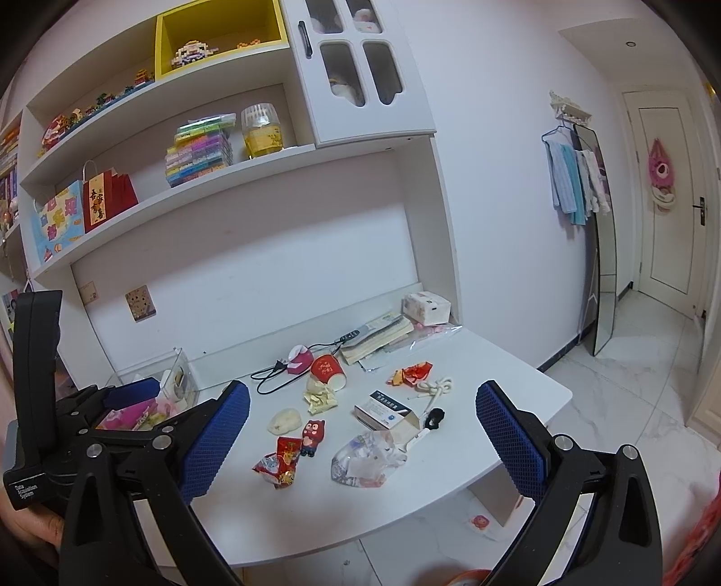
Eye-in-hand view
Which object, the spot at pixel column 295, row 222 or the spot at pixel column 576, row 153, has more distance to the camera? the spot at pixel column 576, row 153
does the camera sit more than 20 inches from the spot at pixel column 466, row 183 yep
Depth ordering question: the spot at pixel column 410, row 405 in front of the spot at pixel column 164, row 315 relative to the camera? yep
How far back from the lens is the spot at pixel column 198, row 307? 27.4 inches
